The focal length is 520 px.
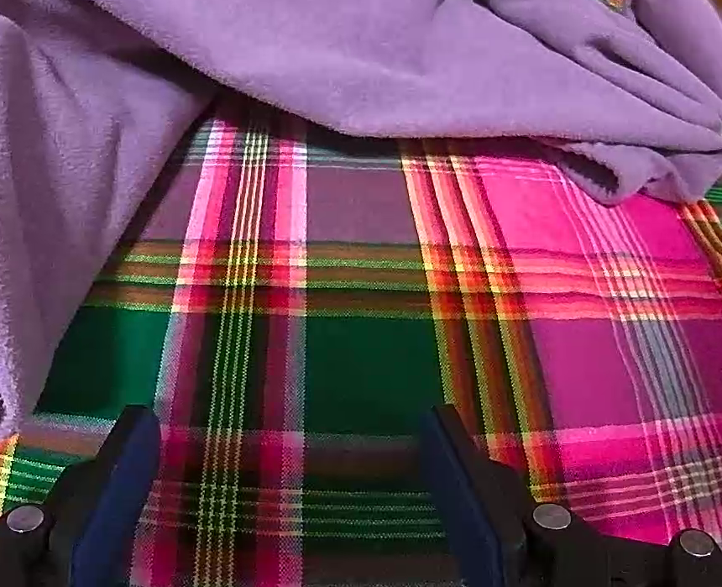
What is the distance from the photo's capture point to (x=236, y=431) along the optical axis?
0.123m

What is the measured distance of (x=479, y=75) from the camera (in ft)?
0.660

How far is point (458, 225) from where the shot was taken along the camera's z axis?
6.92 inches

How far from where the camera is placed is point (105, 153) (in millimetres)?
131

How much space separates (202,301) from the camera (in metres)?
0.145

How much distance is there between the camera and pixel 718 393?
0.473 ft

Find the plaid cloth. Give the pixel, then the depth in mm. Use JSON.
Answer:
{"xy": [595, 309], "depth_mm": 160}

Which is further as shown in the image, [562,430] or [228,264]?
[228,264]

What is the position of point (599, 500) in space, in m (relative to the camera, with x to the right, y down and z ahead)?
(0.065, 0.055, 0.120)

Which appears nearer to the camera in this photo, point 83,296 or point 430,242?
point 83,296

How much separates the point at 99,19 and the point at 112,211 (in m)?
0.064

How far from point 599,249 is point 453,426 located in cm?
10.7

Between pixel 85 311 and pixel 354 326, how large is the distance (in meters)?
0.080

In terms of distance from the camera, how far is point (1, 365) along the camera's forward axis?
76mm

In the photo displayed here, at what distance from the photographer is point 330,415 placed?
0.423 feet

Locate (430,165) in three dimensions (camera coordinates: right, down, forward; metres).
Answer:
(0.027, -0.049, 0.195)

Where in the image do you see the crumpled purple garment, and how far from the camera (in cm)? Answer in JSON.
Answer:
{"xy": [301, 40], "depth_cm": 17.0}

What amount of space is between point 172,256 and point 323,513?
91 millimetres

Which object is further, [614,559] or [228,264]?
[228,264]
